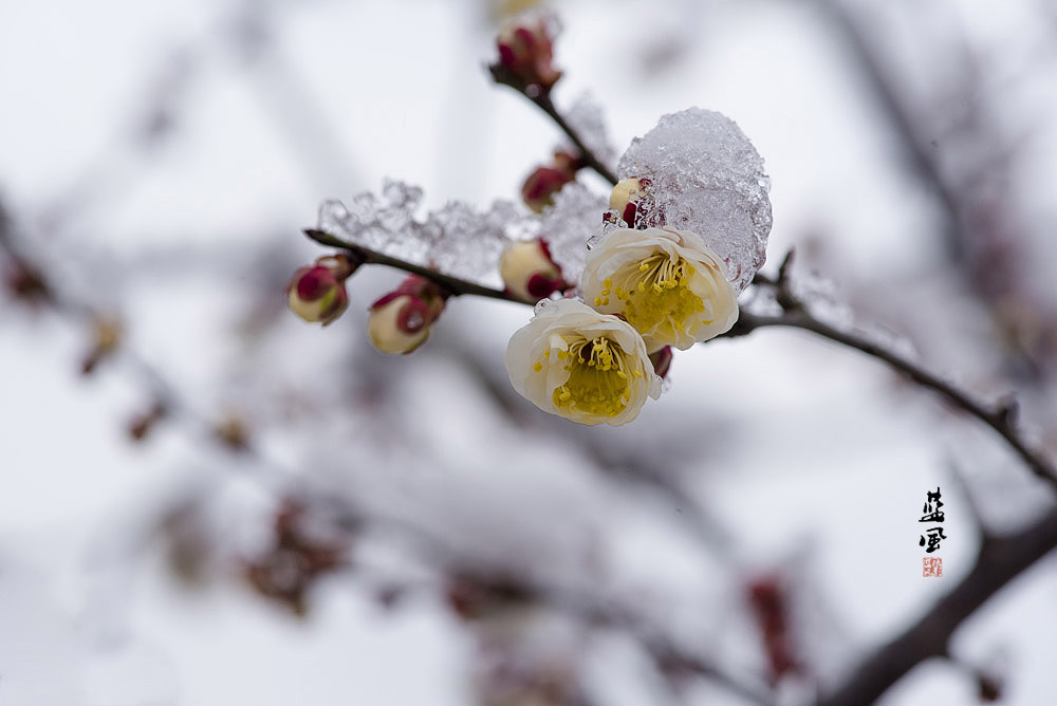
point-to-point distance the surface at (400,212)–the white plum blossom at (661,285): 5.4 centimetres
the surface at (400,212)/the white plum blossom at (661,285) closer to camera: the white plum blossom at (661,285)
the surface at (567,221) depth (from camera): 19.2 centimetres
estimated depth of the surface at (315,284): 18.1 centimetres
lens-to-surface at (542,284) distance: 18.1 centimetres
